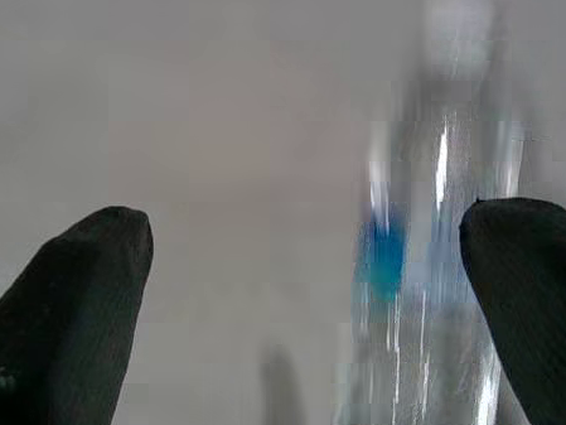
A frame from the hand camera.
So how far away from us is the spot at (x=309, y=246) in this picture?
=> 22.5 cm
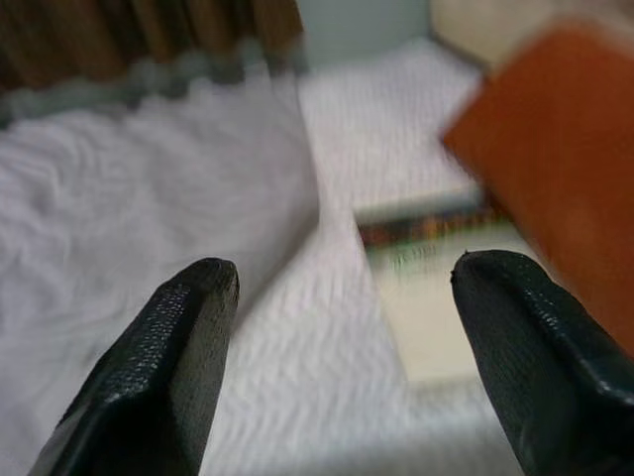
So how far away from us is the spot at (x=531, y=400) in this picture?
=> 6.9 cm
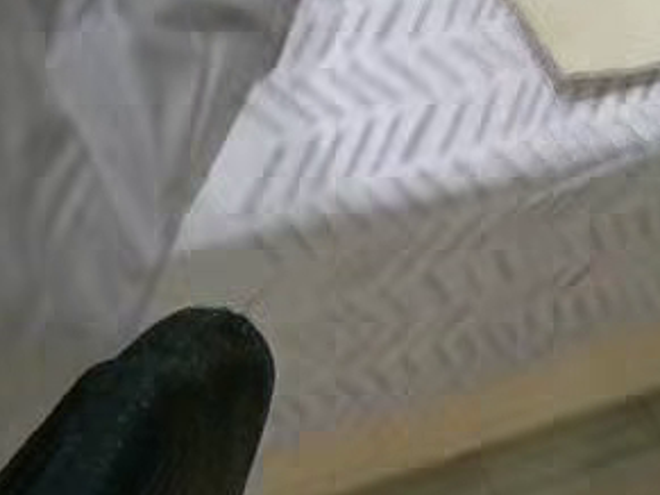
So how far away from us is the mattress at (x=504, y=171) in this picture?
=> 45.4 cm
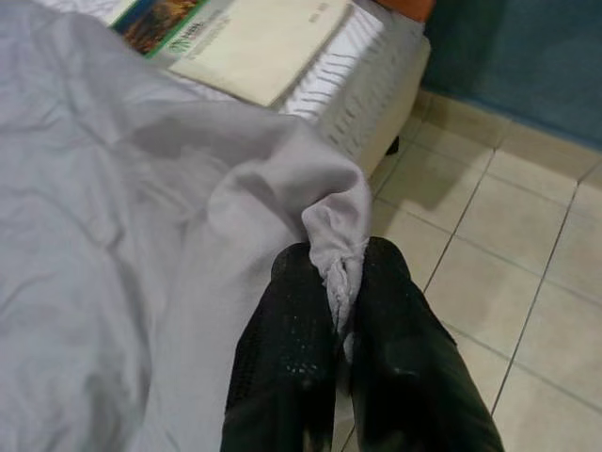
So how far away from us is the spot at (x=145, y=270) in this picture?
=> 30.7 cm
